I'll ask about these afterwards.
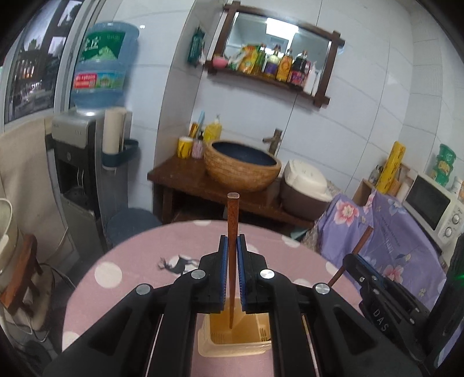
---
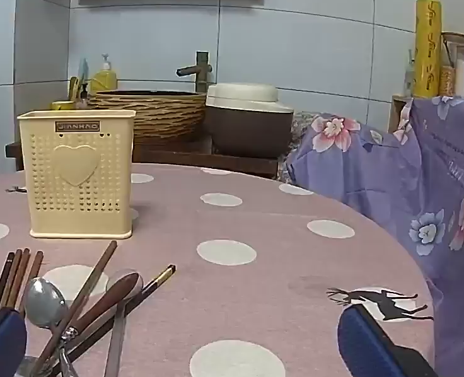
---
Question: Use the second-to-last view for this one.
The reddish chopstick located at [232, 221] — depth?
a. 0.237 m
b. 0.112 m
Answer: b

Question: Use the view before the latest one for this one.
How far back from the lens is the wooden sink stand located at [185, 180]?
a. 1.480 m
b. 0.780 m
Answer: b

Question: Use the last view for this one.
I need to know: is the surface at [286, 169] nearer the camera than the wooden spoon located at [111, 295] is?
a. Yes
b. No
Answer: b

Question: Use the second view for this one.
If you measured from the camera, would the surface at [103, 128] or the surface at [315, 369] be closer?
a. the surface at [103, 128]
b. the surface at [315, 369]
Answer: b

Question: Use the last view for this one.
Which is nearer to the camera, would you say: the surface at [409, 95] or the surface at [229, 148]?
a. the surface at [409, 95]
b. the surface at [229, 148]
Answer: b

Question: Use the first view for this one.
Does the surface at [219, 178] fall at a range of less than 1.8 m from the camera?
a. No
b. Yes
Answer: b

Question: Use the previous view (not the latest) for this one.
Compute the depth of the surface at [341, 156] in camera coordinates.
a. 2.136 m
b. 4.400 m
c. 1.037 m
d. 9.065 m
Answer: c

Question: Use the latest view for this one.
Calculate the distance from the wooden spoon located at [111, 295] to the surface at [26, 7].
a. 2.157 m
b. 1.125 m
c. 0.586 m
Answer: b

